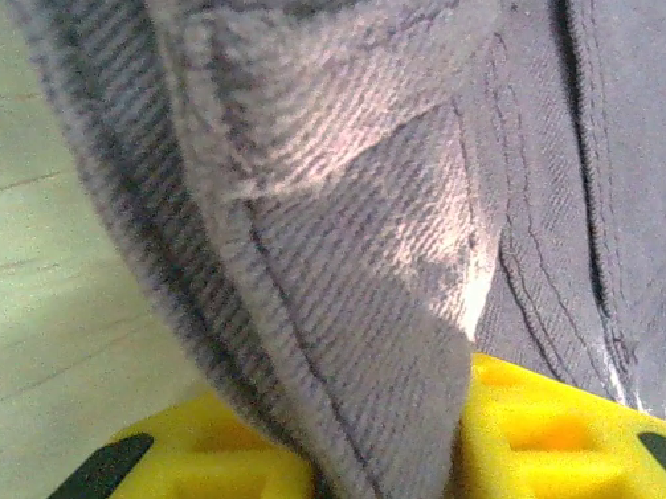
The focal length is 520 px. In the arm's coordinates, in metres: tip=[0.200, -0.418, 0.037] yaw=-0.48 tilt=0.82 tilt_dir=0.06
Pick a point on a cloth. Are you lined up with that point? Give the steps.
Cloth: at (371, 130)
Going straight down, the gripper lands at: (382, 376)
Error right in the image ≈ -0.025 m
Error up in the image ≈ 0.043 m
Image right, in the arm's axes = (cos(yaw), sin(yaw)) = (cos(-0.48), sin(-0.48)) = (0.887, -0.462)
Image up, in the arm's axes = (-sin(yaw), cos(yaw)) = (0.462, 0.887)
Move = error right * image right + error up * image up = -0.025 * (0.887, -0.462) + 0.043 * (0.462, 0.887) = (-0.002, 0.050) m
New position = tip + move = (0.200, -0.418) + (-0.002, 0.050) = (0.198, -0.368) m
Distance to move = sqrt((-0.002)^2 + 0.050^2) = 0.050 m
Lined up (within 0.02 m)? 0.050 >= 0.02, so no
